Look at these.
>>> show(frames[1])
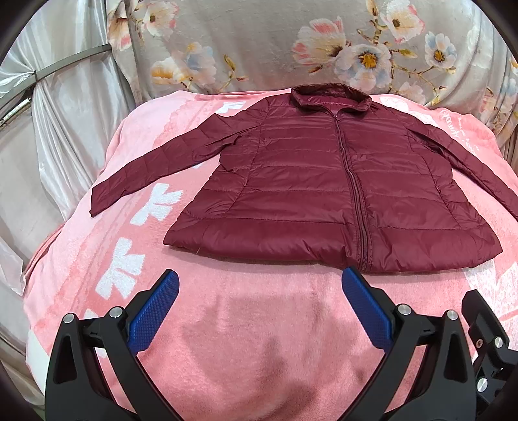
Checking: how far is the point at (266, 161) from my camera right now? 362 mm.
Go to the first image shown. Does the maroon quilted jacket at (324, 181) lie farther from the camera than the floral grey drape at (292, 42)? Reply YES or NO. NO.
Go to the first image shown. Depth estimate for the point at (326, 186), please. 280 mm.
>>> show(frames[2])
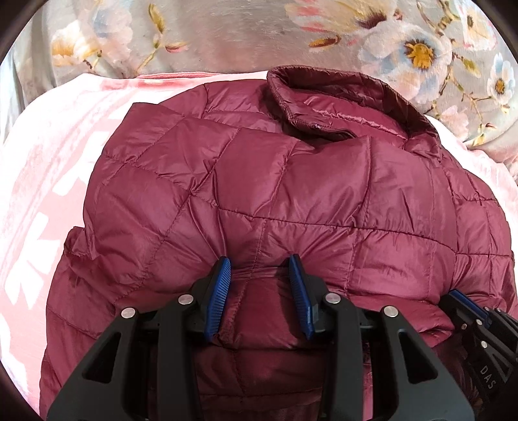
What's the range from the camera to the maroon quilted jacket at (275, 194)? 138 mm.
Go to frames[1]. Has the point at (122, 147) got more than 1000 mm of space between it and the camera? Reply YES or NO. NO.
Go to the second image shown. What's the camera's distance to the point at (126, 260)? 108 mm.
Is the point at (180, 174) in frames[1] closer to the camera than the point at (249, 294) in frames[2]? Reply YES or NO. NO.
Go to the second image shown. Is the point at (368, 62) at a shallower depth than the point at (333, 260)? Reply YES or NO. NO.
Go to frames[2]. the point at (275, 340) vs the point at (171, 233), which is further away The point at (171, 233).
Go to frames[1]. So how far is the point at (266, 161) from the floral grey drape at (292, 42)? 440 mm.
